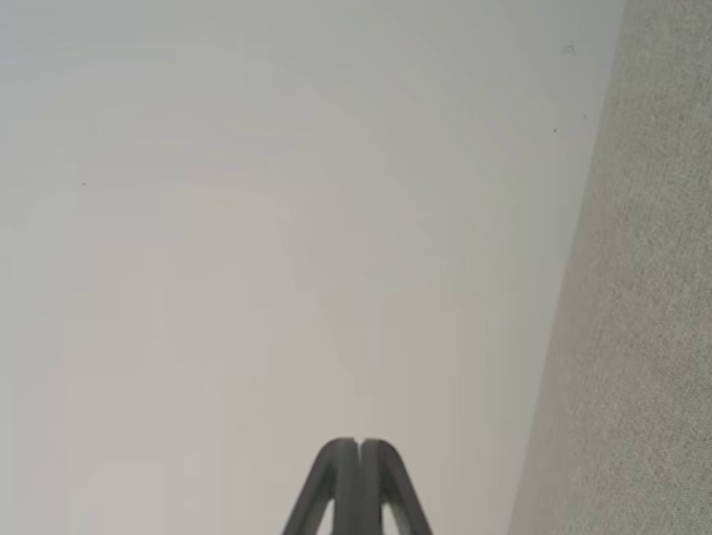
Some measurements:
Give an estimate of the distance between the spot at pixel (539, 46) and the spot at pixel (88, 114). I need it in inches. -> approximately 13.6 in
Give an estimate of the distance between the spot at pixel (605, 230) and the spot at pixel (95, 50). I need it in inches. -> approximately 15.2 in
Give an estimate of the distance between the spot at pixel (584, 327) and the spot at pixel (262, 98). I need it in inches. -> approximately 12.1 in
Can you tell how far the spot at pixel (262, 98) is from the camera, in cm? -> approximately 51.9 cm
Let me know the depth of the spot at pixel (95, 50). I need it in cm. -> approximately 50.0 cm
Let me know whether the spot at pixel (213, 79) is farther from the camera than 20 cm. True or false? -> true
